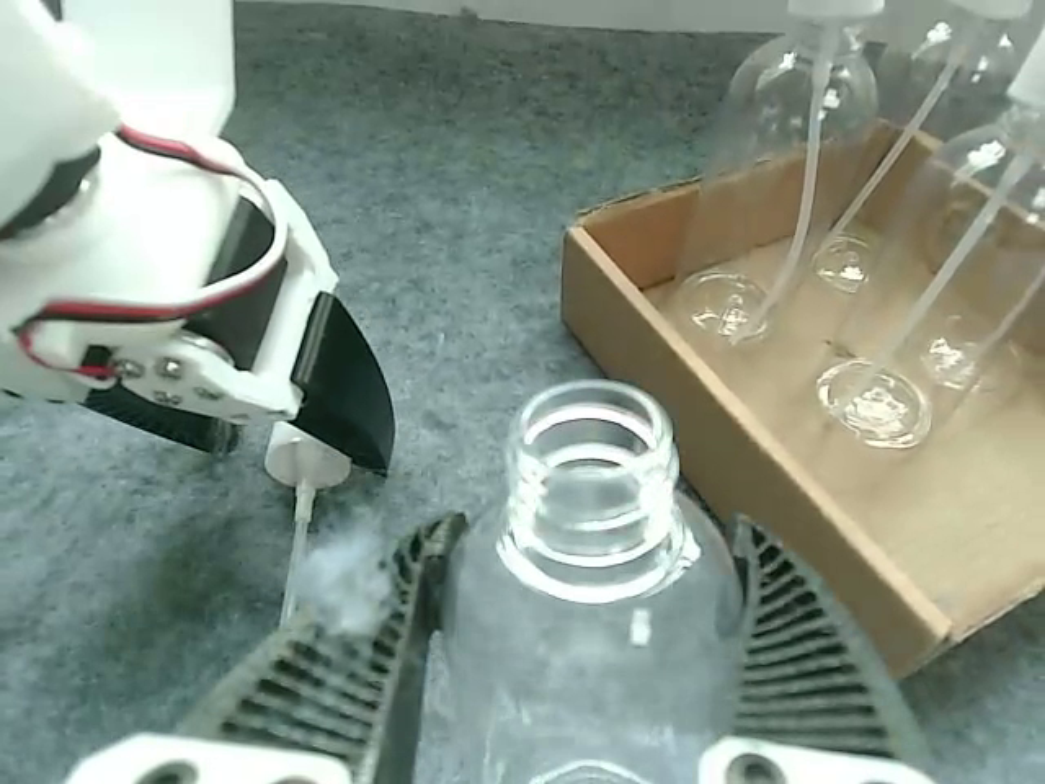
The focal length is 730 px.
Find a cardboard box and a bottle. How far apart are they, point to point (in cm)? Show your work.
Cardboard box: pixel (926, 538), depth ~ 21.4 cm
Bottle: pixel (593, 605), depth ~ 9.7 cm
Difference in the image plane ~ 10.6 cm
Depth difference = 21.4 - 9.7 = 11.7 cm
Distance = sqrt(difference in the image plane**2 + depth difference**2) = sqrt(10.6**2 + 11.7**2) = 15.8 cm
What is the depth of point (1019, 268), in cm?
18.3
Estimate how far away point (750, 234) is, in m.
0.24
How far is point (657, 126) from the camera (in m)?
0.34
